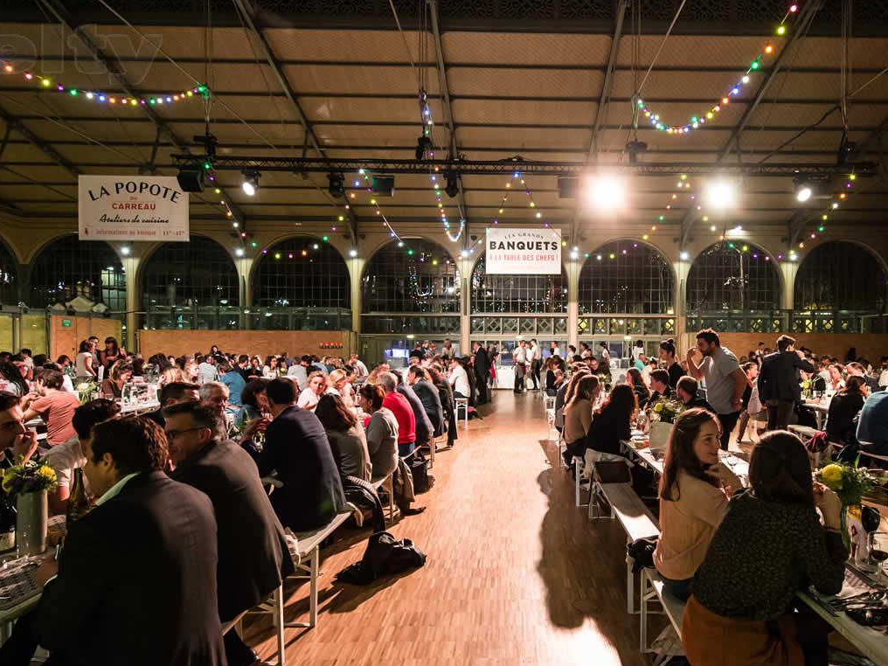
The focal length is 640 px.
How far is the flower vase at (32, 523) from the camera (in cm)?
246.5
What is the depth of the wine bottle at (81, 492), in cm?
265.0
